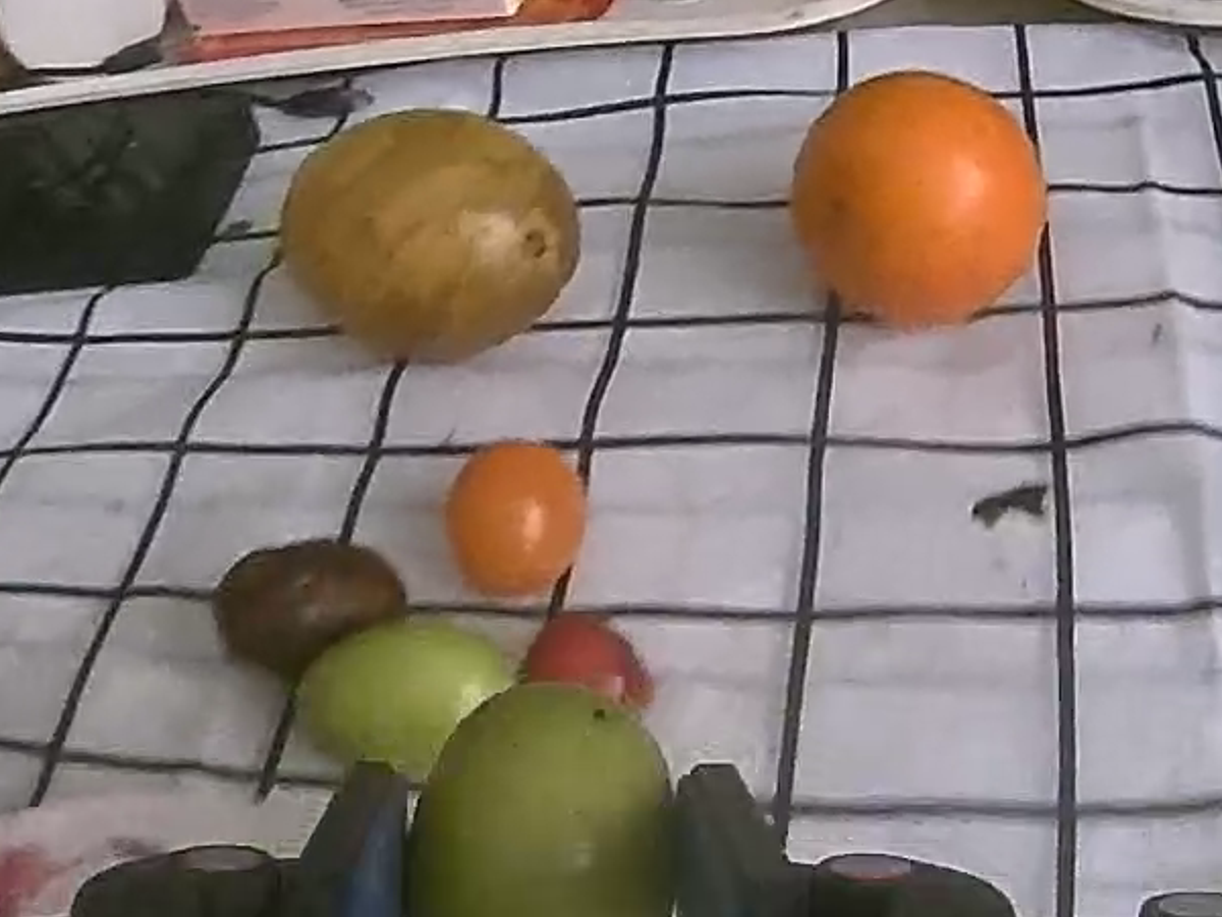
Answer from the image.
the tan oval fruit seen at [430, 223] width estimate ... 5.4 centimeters
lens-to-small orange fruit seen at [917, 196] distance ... 28.6 centimeters
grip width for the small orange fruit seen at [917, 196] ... 5.0 centimeters
